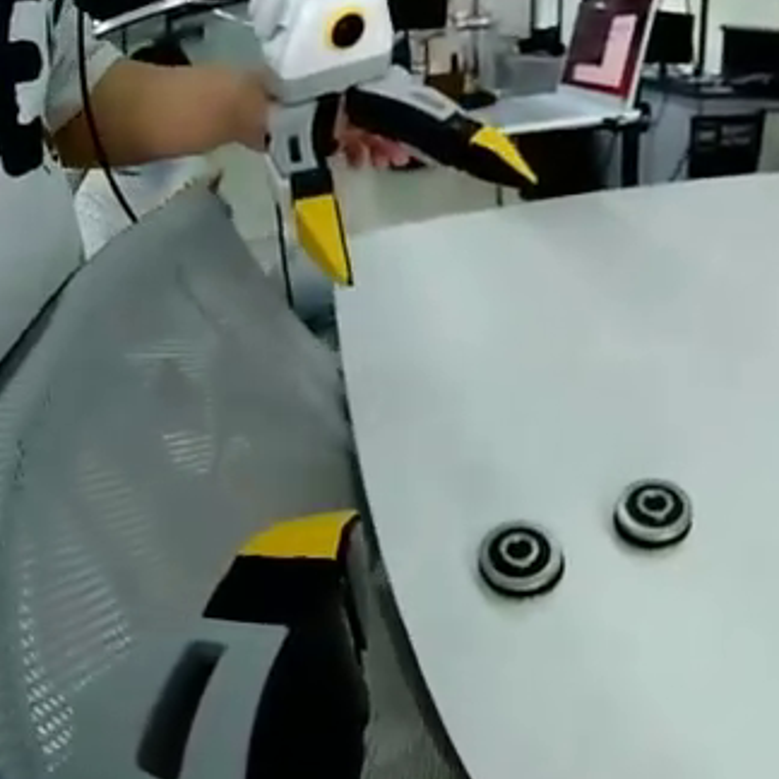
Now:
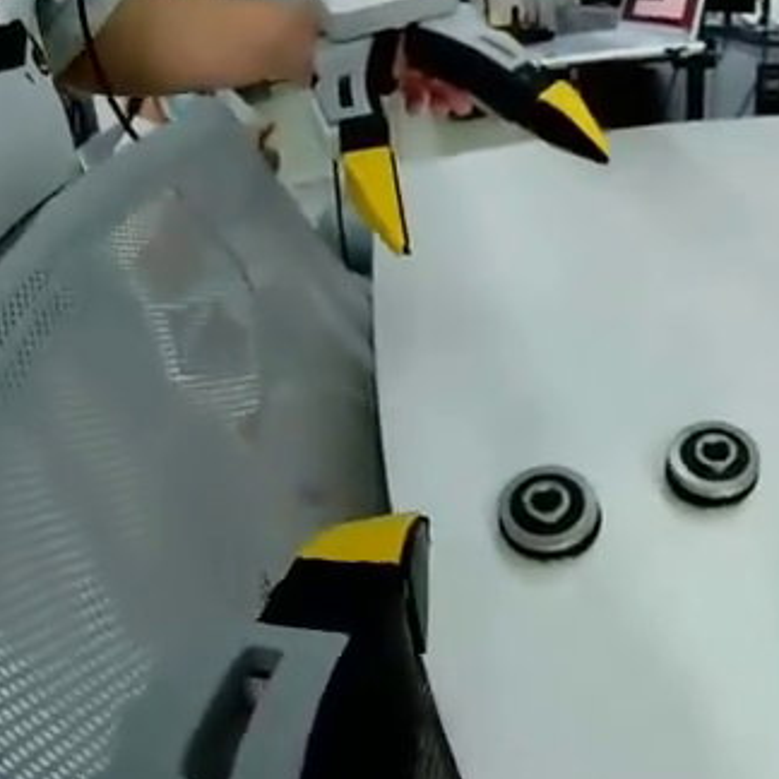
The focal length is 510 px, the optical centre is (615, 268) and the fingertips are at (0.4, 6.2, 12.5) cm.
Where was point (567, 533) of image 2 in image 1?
[537, 575]
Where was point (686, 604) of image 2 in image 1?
[640, 629]
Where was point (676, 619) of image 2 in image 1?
[633, 641]
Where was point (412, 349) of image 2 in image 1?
[380, 414]
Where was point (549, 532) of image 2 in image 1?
[522, 575]
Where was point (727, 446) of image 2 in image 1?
[664, 498]
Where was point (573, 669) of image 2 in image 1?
[552, 685]
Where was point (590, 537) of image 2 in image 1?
[556, 577]
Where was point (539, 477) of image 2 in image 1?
[511, 530]
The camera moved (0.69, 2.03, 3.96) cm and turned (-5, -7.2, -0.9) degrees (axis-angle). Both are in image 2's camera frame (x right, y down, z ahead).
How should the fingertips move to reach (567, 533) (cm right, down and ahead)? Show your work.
Match in image 1: (537, 575)
Lens distortion: too large to triangulate
Depth by eye ≈ 18.6 cm
Right of the camera ≈ -2.0 cm
Down from the camera ≈ 10.7 cm
From the fingertips = (right, down, depth) - fingertips = (-2.0, 10.7, 18.6) - (0.4, 6.2, 12.5) = (-2.4, 4.5, 6.1) cm
Would closing now pinch that exact spot? no
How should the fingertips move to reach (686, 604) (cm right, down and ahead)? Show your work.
Match in image 1: (640, 629)
Lens distortion: too large to triangulate
Depth by eye ≈ 16.7 cm
Right of the camera ≈ 2.8 cm
Down from the camera ≈ 13.1 cm
From the fingertips = (right, down, depth) - fingertips = (2.8, 13.1, 16.7) - (0.4, 6.2, 12.5) = (2.4, 6.9, 4.2) cm
Would closing now pinch that exact spot? no
